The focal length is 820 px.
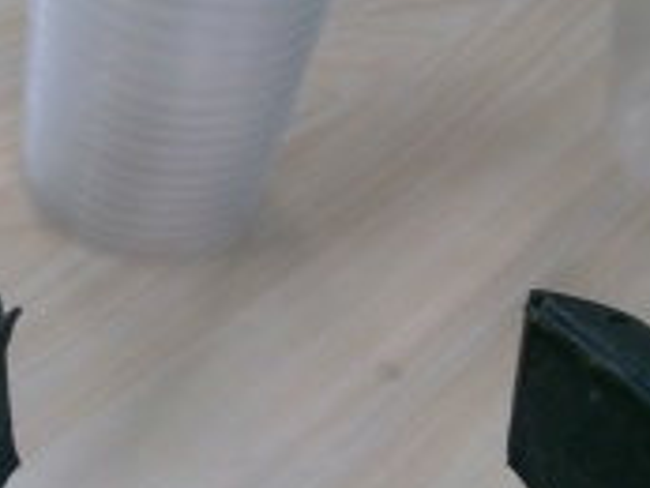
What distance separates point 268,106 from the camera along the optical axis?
200 mm

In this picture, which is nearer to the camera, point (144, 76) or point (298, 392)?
point (144, 76)

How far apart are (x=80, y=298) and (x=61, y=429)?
1.52 inches

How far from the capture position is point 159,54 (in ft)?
0.567

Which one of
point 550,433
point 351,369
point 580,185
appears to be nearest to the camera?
point 550,433

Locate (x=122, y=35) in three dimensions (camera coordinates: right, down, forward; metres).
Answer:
(-0.043, -0.044, 0.170)

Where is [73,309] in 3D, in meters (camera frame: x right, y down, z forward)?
(-0.064, 0.017, 0.201)

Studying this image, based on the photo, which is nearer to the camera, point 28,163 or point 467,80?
point 28,163

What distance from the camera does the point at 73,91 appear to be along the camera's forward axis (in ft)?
0.610

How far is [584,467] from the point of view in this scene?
0.300 feet

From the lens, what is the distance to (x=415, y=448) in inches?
8.18

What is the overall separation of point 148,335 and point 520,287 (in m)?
0.117

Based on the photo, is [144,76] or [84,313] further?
[84,313]

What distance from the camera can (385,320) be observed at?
0.233 m

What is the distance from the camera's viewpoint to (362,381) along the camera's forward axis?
21.6 cm

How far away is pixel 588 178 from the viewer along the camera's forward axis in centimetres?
30.9

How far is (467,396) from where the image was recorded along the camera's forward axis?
22.5 cm

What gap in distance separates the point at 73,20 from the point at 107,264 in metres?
0.068

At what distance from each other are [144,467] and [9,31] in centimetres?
16.3

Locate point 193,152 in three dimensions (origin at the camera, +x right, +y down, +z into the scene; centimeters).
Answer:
(-3.2, -2.2, 19.7)

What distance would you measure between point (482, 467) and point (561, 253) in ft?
0.299

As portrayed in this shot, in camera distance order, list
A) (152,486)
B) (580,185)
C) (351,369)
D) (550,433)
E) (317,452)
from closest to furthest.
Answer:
(550,433), (152,486), (317,452), (351,369), (580,185)

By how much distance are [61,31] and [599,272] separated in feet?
0.601
